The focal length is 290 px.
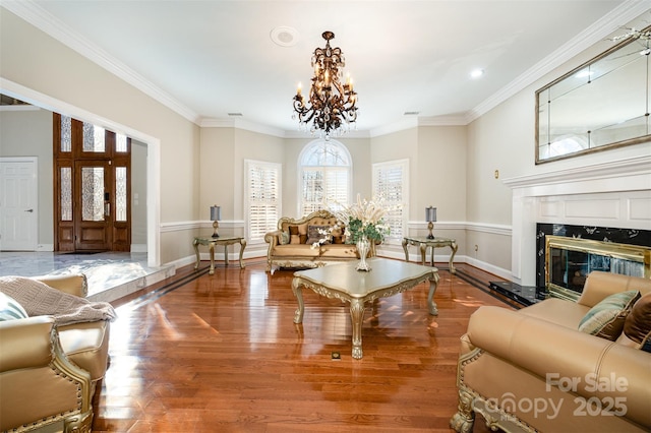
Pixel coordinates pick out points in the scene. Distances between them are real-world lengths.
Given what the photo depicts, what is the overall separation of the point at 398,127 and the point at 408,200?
5.45ft

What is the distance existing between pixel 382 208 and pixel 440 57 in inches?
88.3

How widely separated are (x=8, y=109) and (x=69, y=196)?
242 cm

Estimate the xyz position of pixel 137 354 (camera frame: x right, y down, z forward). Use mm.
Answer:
(-1514, 1112, 2328)

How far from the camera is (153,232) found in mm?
4871

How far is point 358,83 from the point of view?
4.50 m

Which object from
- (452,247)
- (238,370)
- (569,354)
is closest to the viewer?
(569,354)

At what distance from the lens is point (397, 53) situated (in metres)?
3.62

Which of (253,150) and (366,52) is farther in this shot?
(253,150)

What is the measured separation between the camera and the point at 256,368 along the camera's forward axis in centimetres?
213

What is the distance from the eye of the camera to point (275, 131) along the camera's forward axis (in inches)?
275

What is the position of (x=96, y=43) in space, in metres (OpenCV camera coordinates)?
(-2.74, -2.07, 3.45)

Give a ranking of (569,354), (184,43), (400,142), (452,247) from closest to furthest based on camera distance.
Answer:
(569,354) → (184,43) → (452,247) → (400,142)

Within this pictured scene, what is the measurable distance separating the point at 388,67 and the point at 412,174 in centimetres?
273

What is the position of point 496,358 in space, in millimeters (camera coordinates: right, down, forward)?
(799, 662, 1346)

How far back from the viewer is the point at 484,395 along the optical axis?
1.39 m

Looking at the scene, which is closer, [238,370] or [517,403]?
[517,403]

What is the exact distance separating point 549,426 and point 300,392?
130cm

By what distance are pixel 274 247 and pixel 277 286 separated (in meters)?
1.02

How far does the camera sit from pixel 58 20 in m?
3.04

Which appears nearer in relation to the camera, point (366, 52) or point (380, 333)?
point (380, 333)

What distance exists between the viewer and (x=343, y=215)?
331 centimetres

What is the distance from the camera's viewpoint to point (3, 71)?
2641mm
